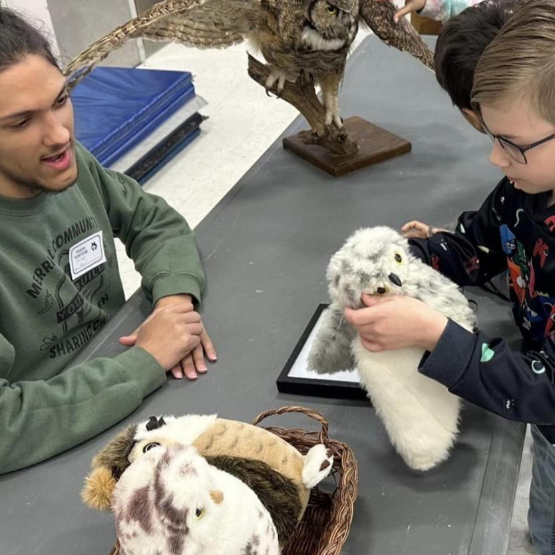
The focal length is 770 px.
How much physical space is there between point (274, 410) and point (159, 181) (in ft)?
8.26

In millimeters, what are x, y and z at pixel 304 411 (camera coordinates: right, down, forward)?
(36, 179, 1029)

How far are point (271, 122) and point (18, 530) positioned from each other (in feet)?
10.2

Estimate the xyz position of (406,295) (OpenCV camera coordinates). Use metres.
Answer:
(0.17, 0.02, 1.00)

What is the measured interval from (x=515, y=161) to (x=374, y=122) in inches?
44.4

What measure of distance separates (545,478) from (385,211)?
2.09ft

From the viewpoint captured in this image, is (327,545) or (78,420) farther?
(78,420)

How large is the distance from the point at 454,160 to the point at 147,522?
50.3 inches

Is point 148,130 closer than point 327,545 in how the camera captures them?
No

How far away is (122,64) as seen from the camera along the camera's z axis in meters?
4.61

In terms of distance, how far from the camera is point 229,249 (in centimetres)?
158

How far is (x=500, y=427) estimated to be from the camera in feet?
3.50

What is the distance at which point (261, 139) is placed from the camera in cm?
372

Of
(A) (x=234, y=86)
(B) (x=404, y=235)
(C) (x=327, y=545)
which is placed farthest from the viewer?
(A) (x=234, y=86)

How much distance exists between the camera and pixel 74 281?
138 centimetres

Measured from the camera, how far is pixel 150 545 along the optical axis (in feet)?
2.45

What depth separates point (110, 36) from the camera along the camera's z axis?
5.08 ft

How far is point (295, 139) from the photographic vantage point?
77.1 inches

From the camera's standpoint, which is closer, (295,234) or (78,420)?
(78,420)

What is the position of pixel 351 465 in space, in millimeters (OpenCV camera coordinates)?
(90, 230, 942)

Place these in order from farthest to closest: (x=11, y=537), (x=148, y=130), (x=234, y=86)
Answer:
(x=234, y=86), (x=148, y=130), (x=11, y=537)

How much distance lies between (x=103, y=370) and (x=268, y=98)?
3.20m

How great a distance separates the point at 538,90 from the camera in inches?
35.6
